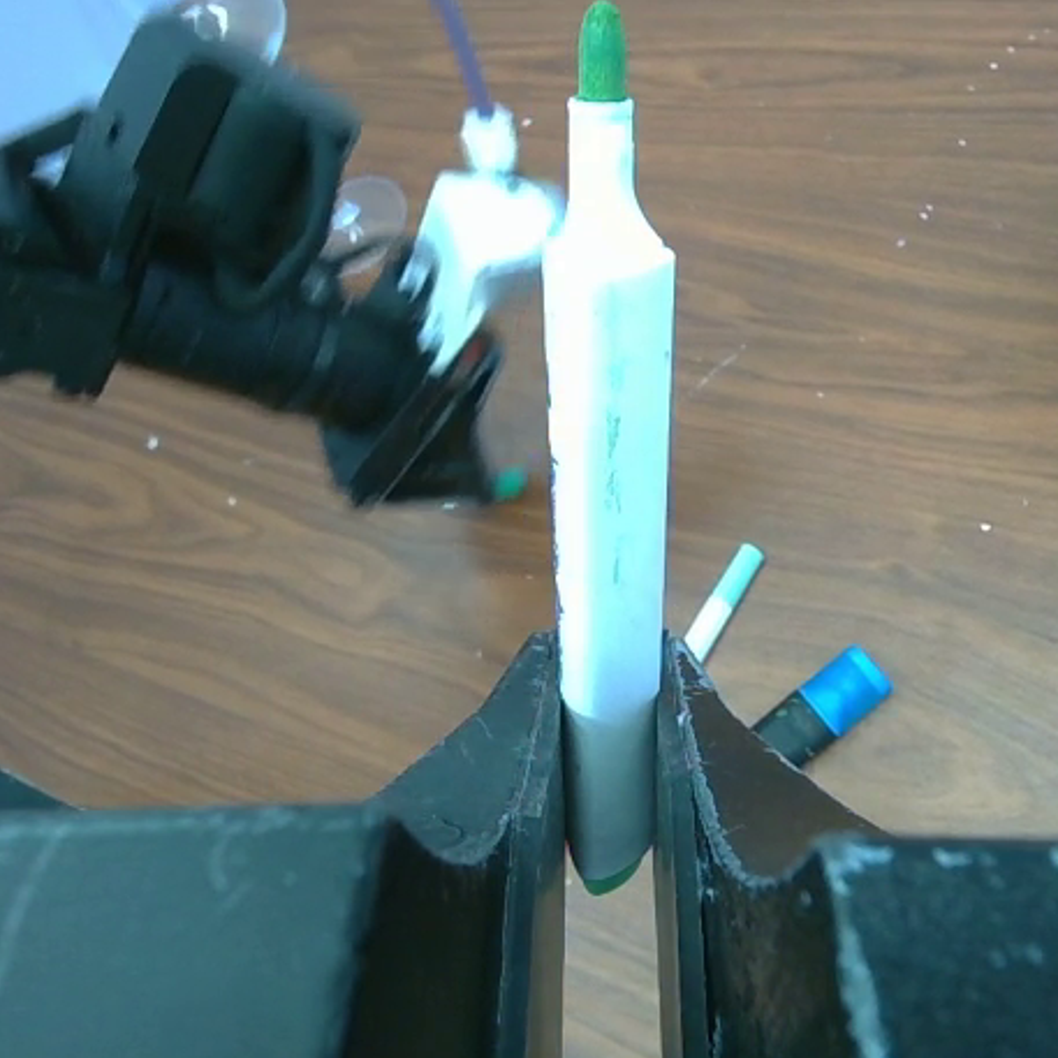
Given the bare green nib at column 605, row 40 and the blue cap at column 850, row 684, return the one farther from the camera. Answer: the blue cap
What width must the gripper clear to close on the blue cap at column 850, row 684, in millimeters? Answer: 33 mm
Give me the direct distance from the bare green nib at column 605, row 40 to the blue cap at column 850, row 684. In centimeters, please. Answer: 34.8 cm
